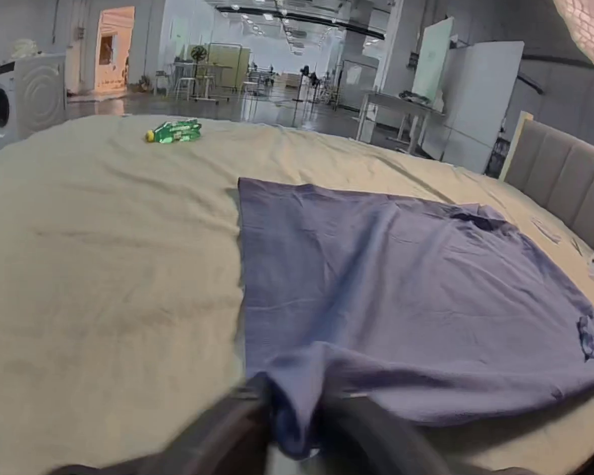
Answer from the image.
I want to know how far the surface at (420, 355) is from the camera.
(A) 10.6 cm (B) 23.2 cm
(B) 23.2 cm
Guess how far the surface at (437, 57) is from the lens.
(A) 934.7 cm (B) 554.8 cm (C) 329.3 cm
(C) 329.3 cm
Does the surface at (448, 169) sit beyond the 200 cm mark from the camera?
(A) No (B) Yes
(A) No
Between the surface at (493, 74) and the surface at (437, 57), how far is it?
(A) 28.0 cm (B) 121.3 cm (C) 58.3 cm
(B) 121.3 cm
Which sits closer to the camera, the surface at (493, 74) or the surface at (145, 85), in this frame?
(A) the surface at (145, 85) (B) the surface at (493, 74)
(B) the surface at (493, 74)
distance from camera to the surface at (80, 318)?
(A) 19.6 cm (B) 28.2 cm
(A) 19.6 cm
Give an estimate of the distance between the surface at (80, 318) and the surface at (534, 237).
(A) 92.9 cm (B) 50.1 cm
(A) 92.9 cm
